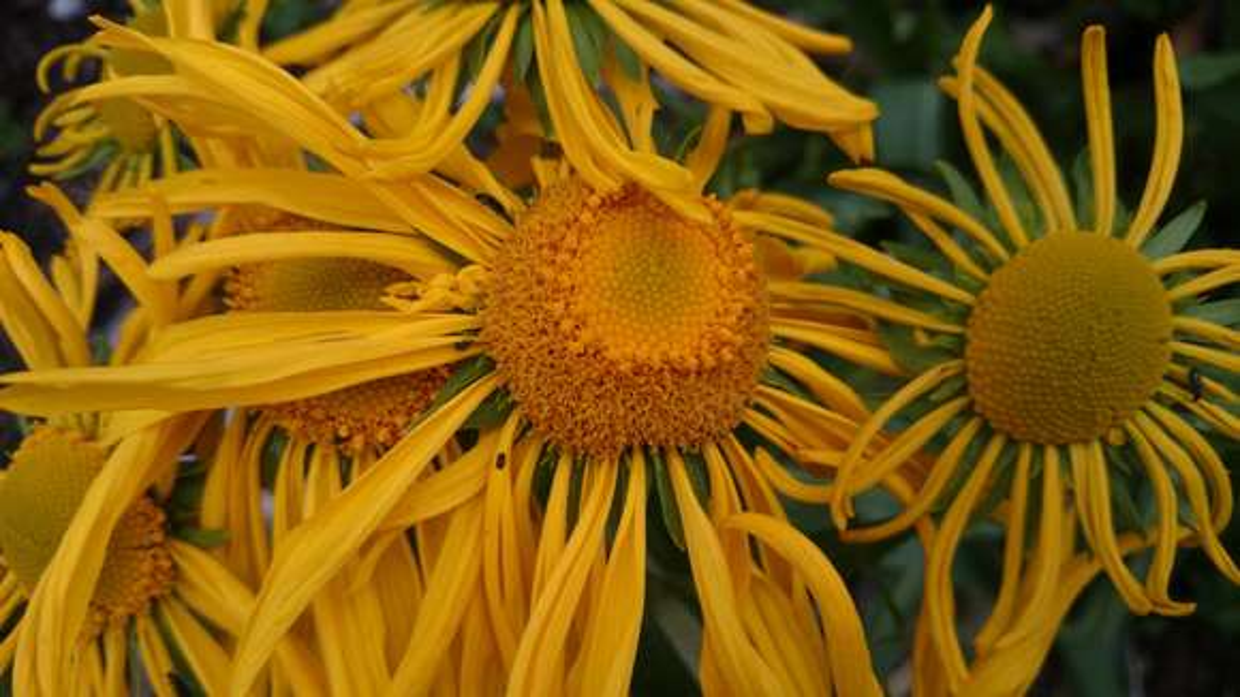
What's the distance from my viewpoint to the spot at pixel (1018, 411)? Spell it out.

Eight inches

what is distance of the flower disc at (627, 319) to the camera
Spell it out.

Seven inches

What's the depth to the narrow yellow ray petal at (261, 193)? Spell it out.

Seven inches

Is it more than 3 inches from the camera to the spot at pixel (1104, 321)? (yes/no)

Yes

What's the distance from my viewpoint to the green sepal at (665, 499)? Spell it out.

Seven inches

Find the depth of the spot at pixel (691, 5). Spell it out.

Eight inches

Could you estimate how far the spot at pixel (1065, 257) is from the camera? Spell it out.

Eight inches

